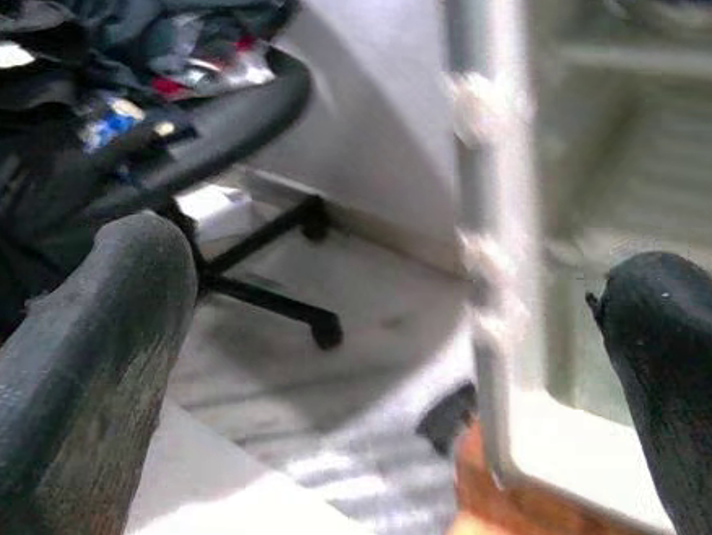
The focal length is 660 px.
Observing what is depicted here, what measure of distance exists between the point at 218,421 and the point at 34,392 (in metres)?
1.041

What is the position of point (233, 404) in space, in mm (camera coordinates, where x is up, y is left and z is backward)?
(-222, 201, -1075)

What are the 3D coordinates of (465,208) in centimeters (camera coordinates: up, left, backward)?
(4.0, -7.5, -44.9)

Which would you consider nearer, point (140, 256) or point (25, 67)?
point (140, 256)

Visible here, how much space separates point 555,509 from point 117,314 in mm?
704

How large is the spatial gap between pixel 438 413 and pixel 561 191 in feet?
1.768

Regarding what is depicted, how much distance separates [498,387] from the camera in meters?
0.574

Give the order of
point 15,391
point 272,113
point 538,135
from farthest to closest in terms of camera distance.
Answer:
point 272,113
point 538,135
point 15,391

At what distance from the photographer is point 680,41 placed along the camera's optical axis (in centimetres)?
41.4

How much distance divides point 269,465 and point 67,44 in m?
0.641

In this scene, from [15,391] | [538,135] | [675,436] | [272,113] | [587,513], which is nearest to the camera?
[15,391]

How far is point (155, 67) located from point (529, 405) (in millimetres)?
622

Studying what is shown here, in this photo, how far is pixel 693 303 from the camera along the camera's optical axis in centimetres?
7.9

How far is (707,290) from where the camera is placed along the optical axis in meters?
0.081

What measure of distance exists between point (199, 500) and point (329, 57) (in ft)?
2.365

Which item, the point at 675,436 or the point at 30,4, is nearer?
the point at 675,436

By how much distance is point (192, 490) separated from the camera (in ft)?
3.213

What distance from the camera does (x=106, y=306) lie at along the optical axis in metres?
0.074

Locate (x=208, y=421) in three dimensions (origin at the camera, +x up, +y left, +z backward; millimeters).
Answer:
(-248, 238, -1061)

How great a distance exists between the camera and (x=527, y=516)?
2.392 feet

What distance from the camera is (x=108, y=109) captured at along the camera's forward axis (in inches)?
31.40

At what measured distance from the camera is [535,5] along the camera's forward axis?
382 millimetres

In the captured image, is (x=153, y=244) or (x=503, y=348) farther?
(x=503, y=348)
